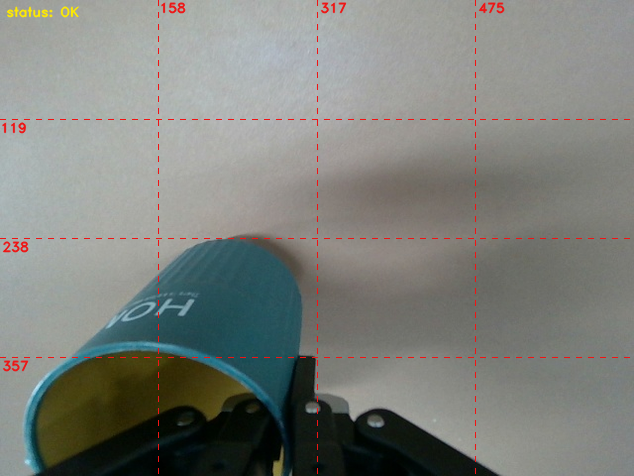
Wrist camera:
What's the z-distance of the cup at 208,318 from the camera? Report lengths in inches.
About 5.0 inches.
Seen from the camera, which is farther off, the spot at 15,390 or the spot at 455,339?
The spot at 15,390.
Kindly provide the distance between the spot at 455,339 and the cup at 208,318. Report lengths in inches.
About 5.8 inches.
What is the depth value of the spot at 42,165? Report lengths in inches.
About 8.2 inches.
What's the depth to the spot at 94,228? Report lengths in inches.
About 8.5 inches.
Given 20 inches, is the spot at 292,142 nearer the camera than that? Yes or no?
Yes.
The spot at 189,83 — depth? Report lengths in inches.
About 7.4 inches.
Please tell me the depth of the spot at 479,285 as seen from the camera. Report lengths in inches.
About 8.0 inches.
